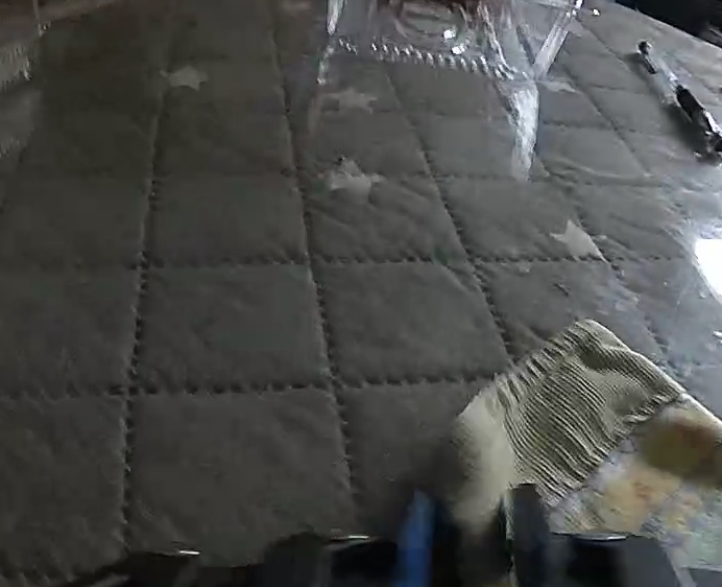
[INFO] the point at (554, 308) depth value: 9.9 in
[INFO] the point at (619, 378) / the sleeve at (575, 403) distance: 0.7 in
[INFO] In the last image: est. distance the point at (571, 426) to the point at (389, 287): 3.1 in
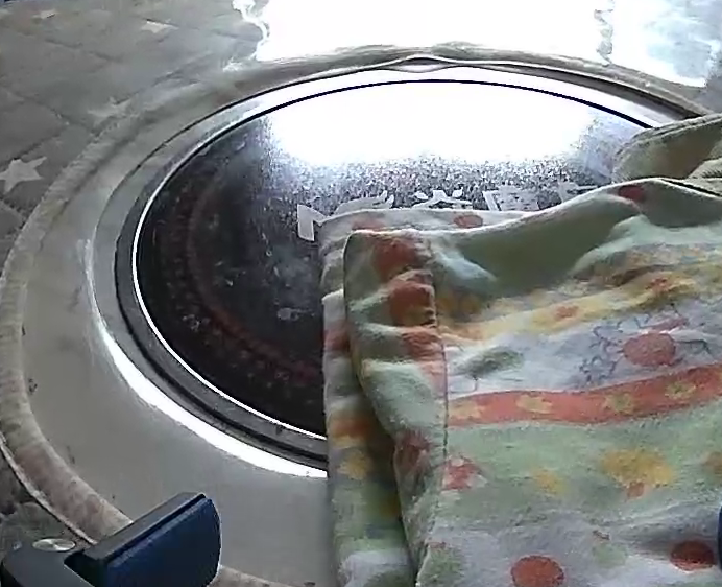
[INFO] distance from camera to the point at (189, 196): 11.3 in
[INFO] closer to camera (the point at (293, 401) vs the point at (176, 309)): the point at (293, 401)
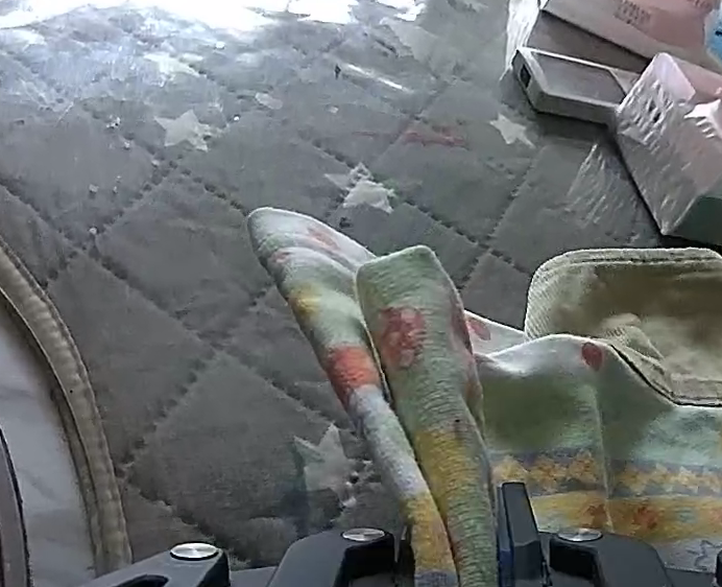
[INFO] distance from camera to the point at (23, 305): 8.5 in
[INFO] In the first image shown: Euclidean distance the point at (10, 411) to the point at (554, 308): 6.7 in
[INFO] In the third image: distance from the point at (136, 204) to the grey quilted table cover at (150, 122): 1.7 in
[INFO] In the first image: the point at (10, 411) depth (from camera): 7.3 in
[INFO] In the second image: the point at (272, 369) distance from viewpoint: 8.5 in
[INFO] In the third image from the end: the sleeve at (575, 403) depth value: 7.9 in
